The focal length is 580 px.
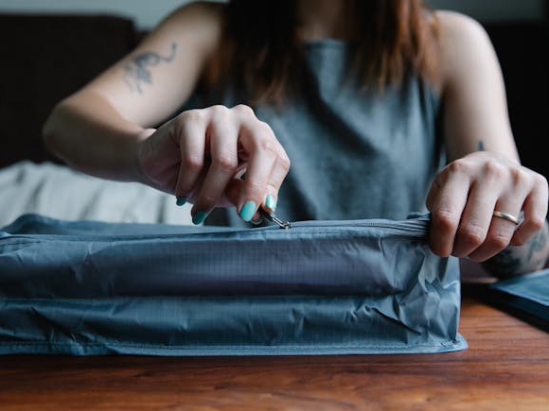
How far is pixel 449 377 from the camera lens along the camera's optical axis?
334 millimetres

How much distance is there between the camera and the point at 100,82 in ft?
2.62

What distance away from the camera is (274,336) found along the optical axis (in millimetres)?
381

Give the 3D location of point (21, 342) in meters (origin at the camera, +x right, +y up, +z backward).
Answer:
(-0.17, -0.09, -0.38)

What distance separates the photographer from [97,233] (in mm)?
553

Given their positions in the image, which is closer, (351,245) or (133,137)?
(351,245)

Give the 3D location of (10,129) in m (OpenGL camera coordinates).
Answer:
(-0.98, 0.28, -2.14)

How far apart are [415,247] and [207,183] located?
0.49ft

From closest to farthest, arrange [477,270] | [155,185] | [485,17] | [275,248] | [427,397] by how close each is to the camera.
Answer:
[427,397], [275,248], [155,185], [477,270], [485,17]

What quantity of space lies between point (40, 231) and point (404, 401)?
1.19 ft

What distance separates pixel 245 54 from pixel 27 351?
0.67 meters

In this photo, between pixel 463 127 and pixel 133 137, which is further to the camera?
pixel 463 127

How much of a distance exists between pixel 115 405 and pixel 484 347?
0.24 metres

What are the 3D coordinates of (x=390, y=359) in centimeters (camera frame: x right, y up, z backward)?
(7, -10, -37)

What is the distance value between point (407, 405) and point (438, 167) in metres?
0.76

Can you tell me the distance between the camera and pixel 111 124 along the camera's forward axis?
0.63 meters

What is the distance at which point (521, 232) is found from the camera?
458 millimetres

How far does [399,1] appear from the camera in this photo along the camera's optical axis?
923 mm

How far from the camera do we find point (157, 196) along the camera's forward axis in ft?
4.69

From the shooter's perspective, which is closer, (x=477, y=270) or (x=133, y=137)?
(x=133, y=137)

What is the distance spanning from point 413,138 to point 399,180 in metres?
0.07

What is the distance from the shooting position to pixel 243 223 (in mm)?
896

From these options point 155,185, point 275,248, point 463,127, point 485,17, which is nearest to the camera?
point 275,248
